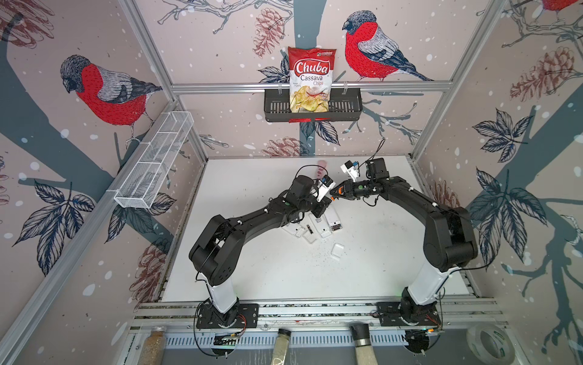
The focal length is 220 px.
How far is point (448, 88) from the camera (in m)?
0.944
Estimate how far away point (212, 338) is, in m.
0.711
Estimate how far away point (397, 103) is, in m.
1.041
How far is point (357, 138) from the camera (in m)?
1.203
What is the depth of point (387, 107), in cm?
106.0
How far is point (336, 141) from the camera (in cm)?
122.0
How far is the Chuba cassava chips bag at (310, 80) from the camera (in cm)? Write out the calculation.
Edges: (289, 79), (332, 80)
Actual size ≈ 16.9 cm
Size in pixels = √((332 − 289)² + (80 − 79)²) = 43 px
Distance = focal length × actual size / size in pixels = 220 × 16.9 / 43 = 86.5 cm
